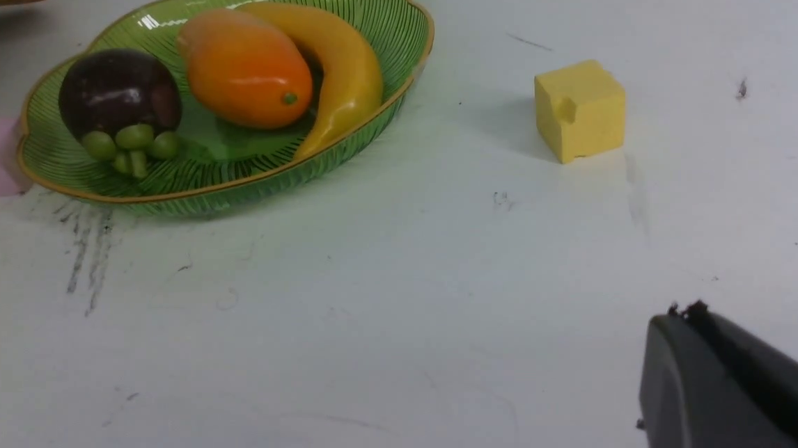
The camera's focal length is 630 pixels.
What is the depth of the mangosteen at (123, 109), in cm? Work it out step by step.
Actual size: about 6.1 cm
Edges: (79, 140), (172, 76)
Apparent size = sqrt((172 - 79)^2 + (140 - 76)^2) = 113 px
Distance = focal length * actual size / apparent size = 630 * 6.1 / 113 = 34.0 cm
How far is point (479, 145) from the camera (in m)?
0.349
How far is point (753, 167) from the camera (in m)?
0.304
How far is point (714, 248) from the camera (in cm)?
27.3
